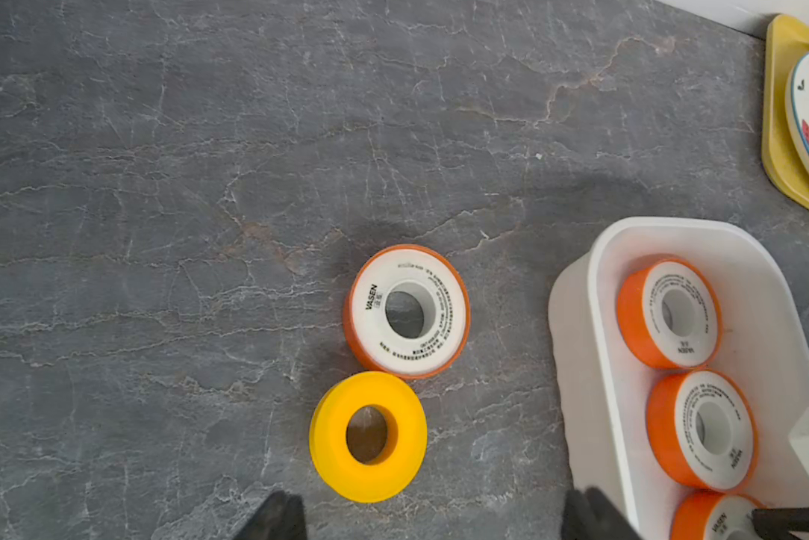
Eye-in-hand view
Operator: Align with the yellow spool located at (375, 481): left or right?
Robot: Left
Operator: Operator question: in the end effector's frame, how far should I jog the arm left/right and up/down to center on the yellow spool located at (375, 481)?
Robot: 28 mm left, 127 mm down
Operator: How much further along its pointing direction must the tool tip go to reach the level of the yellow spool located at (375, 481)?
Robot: Approx. 105 mm
